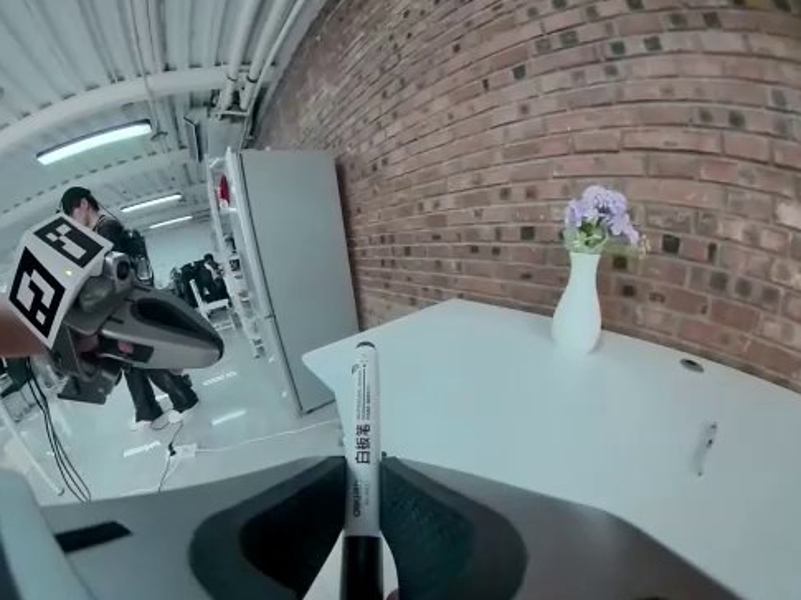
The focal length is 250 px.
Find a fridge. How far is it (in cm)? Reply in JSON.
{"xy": [286, 214], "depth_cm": 122.6}
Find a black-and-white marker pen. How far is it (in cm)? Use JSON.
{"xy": [362, 546], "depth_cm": 8.9}
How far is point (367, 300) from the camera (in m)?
1.589
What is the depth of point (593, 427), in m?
0.284
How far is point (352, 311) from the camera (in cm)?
160.4
